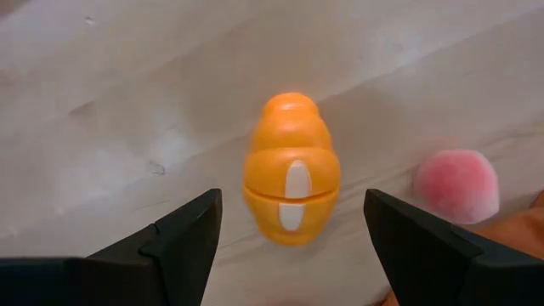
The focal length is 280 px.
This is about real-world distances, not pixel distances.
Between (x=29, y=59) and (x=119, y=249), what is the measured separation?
11.8 cm

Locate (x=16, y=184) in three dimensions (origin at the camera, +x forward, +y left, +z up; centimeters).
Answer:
(14.7, 13.9, -1.6)

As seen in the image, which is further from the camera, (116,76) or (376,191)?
(116,76)

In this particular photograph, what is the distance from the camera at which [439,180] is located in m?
0.12

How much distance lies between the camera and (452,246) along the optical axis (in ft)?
0.21

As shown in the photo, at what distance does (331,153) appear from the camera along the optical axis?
0.391 feet

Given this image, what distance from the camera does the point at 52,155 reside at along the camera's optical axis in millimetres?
141

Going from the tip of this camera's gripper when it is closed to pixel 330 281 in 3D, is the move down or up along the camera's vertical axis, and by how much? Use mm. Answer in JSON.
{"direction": "down", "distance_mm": 59}

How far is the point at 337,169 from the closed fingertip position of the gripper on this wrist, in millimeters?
24

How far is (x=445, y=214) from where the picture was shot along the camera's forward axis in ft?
0.42

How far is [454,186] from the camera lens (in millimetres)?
119

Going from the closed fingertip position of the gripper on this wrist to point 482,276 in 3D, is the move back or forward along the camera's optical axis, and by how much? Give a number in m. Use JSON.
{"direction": "back", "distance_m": 0.055}

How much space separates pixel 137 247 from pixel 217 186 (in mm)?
86

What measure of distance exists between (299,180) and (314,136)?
19mm

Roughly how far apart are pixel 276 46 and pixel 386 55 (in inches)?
1.93

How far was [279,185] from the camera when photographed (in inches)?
4.39

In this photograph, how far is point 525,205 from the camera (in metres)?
0.15

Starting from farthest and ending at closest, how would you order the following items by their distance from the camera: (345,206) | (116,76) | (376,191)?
(345,206) → (116,76) → (376,191)

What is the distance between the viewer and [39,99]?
13.0cm

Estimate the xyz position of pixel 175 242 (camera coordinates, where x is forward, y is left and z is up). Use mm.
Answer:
(66, 24, -21)

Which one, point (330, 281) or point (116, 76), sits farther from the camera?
point (330, 281)

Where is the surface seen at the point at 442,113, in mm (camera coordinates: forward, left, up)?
(132, -81, 20)

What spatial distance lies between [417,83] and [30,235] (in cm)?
22.6

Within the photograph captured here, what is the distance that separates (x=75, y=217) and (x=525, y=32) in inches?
9.50

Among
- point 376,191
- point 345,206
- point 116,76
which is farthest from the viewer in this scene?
point 345,206

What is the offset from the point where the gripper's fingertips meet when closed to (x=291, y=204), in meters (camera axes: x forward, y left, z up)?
(0.002, 0.003, -0.001)
